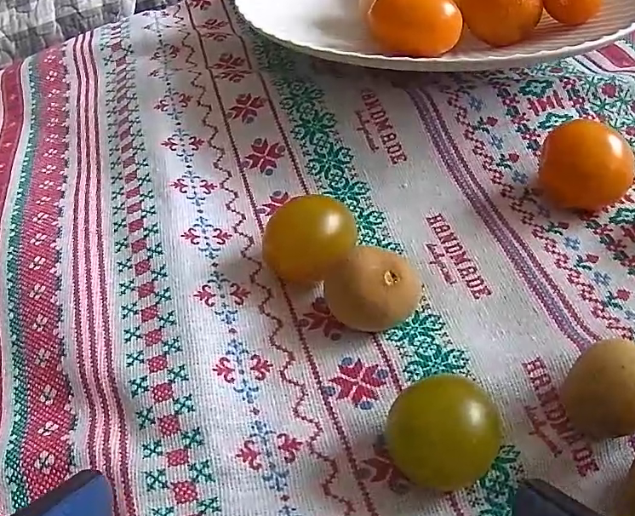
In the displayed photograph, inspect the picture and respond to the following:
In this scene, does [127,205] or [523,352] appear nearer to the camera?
[523,352]

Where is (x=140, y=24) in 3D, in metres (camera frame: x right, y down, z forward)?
(-0.105, -0.143, 0.354)

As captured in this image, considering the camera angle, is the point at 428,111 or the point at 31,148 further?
the point at 31,148

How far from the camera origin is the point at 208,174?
0.259 metres

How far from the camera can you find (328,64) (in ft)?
0.921

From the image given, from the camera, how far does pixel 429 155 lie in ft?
0.813

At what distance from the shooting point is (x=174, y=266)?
21.7cm

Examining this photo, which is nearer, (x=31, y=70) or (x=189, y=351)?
(x=189, y=351)

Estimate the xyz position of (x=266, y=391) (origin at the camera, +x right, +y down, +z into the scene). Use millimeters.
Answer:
(-15, 39, 186)

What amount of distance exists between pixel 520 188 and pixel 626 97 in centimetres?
7.5

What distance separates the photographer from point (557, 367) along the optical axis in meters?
0.176

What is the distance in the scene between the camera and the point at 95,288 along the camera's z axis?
0.218 metres

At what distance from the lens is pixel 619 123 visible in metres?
0.246

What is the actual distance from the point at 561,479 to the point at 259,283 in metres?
0.117

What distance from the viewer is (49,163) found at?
0.950ft

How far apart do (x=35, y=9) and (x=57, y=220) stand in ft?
0.652

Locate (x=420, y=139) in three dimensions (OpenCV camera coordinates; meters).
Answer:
(0.041, -0.048, 0.251)

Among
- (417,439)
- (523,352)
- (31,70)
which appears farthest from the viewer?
(31,70)

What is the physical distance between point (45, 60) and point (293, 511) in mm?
308

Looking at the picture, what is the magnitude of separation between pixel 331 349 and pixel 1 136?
0.778 feet

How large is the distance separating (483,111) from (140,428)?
0.587 ft

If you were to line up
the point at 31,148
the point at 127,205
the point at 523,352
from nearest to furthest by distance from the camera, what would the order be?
the point at 523,352 → the point at 127,205 → the point at 31,148

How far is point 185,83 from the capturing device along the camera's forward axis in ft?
0.962
